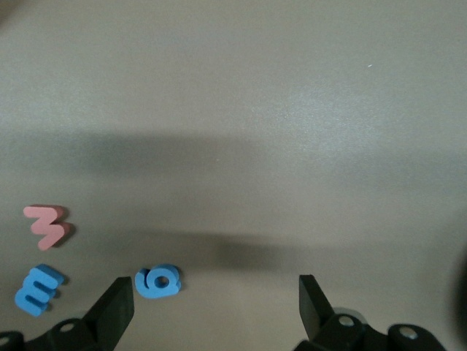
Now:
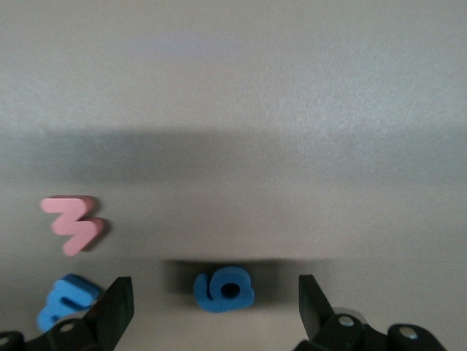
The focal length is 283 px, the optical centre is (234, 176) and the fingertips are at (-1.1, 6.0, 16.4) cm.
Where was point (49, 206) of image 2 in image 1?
[29, 212]
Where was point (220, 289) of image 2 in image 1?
[154, 281]
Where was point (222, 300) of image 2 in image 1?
[155, 289]
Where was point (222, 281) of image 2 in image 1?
[156, 274]
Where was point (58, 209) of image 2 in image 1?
[36, 215]
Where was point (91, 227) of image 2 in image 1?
[60, 230]
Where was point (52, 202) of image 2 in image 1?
[31, 209]
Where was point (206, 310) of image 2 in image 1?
[143, 295]
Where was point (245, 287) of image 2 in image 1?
[173, 280]
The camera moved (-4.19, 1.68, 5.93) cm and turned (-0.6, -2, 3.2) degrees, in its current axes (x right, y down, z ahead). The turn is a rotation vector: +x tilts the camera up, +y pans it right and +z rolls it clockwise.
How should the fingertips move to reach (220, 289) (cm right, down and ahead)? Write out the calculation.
Match in image 1: (154, 281)
Lens distortion: small
With the camera's turn undone = (154, 281) rotated by (0.6, 2, -3.2) degrees = (171, 281)
Parallax in x = 171 - 220 = -49 px
Pixels from centre = 171 - 234 = -63 px
Depth = (focal length · move right - pixels from centre · move ahead) / parallax = (283 · (-4.19) - (-63) · 5.93) / (-49) = (-1185.77 - (-373.59)) / (-49) = -812.18 / (-49) = 16.6 cm
Right of the camera = (x - centre x) · depth / focal length = (220 - 234) · 16.6 / 283 = -0.8 cm
Down from the camera = (y - centre y) · depth / focal length = (289 - 176) · 16.6 / 283 = 6.6 cm
Offset = (right, down, depth) - fingertips = (-0.8, 6.6, 16.6) - (-1.1, 6.0, 16.4) = (0.3, 0.6, 0.2) cm
Between the fingers? yes
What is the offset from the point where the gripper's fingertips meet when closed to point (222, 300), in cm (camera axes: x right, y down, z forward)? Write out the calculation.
Match in image 1: (155, 289)
Lens distortion: small
With the camera's turn undone = (155, 289) rotated by (0.6, 2, -3.2) degrees = (172, 289)
Parallax in x = 172 - 222 = -50 px
Pixels from centre = 172 - 234 = -62 px
Depth = (focal length · move right - pixels from centre · move ahead) / parallax = (283 · (-4.19) - (-62) · 5.93) / (-50) = (-1185.77 - (-367.66)) / (-50) = -818.11 / (-50) = 16.4 cm
Right of the camera = (x - centre x) · depth / focal length = (222 - 234) · 16.4 / 283 = -0.7 cm
Down from the camera = (y - centre y) · depth / focal length = (300 - 176) · 16.4 / 283 = 7.2 cm
Offset = (right, down, depth) - fingertips = (-0.7, 7.2, 16.4) - (-1.1, 6.0, 16.4) = (0.4, 1.2, 0.0) cm
Between the fingers? maybe
